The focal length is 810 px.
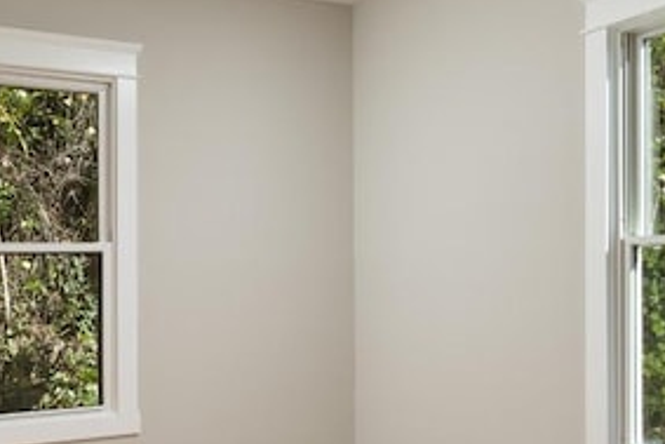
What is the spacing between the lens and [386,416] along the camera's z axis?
4.09m

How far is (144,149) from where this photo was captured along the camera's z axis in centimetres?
378

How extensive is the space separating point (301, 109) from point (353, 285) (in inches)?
38.2

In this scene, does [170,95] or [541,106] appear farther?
[170,95]

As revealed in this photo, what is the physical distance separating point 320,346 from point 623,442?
171 centimetres

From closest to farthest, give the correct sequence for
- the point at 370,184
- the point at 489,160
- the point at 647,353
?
the point at 647,353 < the point at 489,160 < the point at 370,184

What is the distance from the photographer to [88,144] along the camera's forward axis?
12.2ft

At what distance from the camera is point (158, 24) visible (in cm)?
384

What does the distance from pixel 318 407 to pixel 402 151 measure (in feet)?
4.56

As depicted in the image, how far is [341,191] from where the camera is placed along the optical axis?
436 centimetres

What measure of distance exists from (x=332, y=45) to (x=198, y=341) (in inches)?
67.2

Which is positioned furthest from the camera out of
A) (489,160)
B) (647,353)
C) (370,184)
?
(370,184)

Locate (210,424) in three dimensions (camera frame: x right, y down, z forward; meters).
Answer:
(-0.60, 0.99, 3.88)

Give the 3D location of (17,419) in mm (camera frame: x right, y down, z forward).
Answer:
(-1384, 866, 3430)

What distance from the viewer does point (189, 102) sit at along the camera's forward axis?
12.8 ft

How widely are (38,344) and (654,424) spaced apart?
2544 mm

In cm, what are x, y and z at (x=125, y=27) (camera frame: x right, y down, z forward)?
(-96, -90, 376)

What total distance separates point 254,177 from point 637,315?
1944 millimetres

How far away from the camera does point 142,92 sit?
12.4 ft

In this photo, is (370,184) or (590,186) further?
(370,184)

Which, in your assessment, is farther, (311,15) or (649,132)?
(311,15)

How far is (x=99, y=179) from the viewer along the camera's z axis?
3.73 m

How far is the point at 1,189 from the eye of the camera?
11.5 feet
